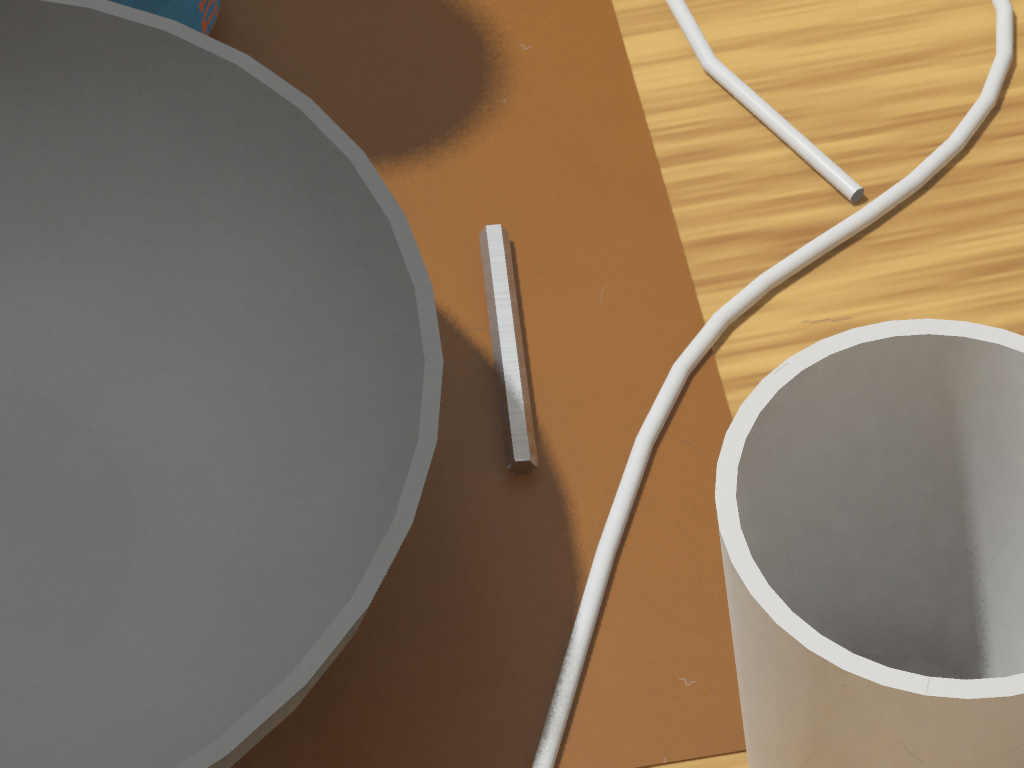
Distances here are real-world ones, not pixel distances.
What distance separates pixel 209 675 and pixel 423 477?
5.4 centimetres

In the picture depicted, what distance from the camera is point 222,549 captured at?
450 millimetres

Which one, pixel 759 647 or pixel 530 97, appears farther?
pixel 530 97

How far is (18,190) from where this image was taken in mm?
485

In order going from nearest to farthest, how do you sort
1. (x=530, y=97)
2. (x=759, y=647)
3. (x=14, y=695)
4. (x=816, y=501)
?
(x=759, y=647) < (x=816, y=501) < (x=14, y=695) < (x=530, y=97)

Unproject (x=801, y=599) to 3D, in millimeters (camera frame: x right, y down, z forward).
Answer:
(47, 35, 421)

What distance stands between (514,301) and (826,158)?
71mm

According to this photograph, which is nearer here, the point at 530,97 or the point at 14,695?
the point at 14,695

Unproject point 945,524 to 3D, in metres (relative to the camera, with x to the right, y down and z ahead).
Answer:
(0.069, 0.022, 0.415)

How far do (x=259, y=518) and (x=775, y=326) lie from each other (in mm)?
107

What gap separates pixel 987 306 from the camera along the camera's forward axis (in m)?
0.492

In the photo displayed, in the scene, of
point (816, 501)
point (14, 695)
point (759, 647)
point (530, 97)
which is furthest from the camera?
point (530, 97)

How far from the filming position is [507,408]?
0.471 m

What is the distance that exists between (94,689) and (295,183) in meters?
0.096

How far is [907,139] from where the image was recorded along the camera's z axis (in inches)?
20.41

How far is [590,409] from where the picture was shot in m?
0.477

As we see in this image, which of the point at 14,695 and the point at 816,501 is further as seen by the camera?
the point at 14,695

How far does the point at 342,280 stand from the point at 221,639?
0.218ft

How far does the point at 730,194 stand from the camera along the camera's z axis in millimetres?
510

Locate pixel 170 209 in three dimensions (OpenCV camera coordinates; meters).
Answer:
(-0.063, -0.032, 0.478)

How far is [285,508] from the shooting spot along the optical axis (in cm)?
44.7

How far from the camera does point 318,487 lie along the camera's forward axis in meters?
0.443

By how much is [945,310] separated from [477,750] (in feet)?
0.424
